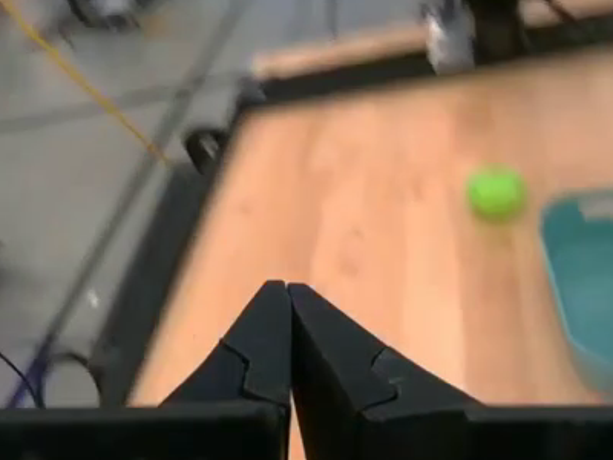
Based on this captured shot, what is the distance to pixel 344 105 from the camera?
693 mm

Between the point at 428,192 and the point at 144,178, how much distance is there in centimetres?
186.3

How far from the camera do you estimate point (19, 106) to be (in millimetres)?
3283

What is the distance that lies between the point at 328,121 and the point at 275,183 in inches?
4.94

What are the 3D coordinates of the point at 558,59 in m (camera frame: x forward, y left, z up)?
(0.625, -0.298, 0.204)

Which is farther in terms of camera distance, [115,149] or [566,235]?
[115,149]

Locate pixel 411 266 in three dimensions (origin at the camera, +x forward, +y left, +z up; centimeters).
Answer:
(48.0, -9.6, -3.4)

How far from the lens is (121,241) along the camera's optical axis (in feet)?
6.297

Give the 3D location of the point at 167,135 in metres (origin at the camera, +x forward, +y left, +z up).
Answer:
(2.400, 0.692, 0.469)

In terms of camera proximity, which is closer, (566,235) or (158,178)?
(566,235)

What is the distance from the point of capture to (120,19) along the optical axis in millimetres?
3643

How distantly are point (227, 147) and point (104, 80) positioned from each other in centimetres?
283.2

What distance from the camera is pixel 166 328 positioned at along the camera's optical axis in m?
0.510

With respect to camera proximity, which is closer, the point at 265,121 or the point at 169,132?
the point at 265,121

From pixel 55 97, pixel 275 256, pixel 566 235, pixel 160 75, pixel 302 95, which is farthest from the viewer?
pixel 55 97

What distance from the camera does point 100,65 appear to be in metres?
3.315

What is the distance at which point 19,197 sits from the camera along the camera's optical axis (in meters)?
2.413

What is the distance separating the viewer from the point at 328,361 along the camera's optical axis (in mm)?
73

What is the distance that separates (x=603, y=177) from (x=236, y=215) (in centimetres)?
37.5

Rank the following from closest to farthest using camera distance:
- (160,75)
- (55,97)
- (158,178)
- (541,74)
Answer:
(541,74), (158,178), (160,75), (55,97)

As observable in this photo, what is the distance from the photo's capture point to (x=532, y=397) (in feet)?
1.223

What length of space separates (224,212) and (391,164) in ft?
0.682

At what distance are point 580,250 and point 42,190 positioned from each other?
250.6 cm
